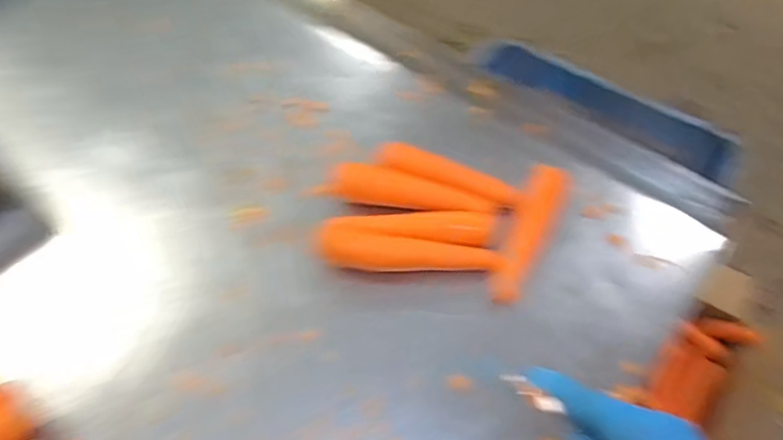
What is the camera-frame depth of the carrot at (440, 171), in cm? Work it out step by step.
Edge pixels: (379, 149), (520, 197)
Real span parallel to the image plane ≈ 18.2 cm
Span in pixels = √((520 - 379)² + (197 - 149)²) = 149 px
Focal length ≈ 540 px
Depth = focal length × real span / span in pixels = 540 × 18.2 / 149 = 66.0 cm
